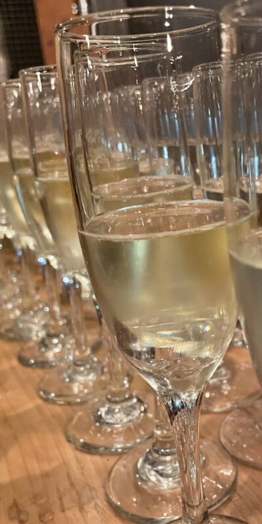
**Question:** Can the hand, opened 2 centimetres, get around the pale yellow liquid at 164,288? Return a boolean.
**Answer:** False

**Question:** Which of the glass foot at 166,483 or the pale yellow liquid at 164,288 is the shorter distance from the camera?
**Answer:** pale yellow liquid

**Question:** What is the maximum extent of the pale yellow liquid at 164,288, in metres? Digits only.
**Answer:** 0.070

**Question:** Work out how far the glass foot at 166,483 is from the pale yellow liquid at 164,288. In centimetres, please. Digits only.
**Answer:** 13.2

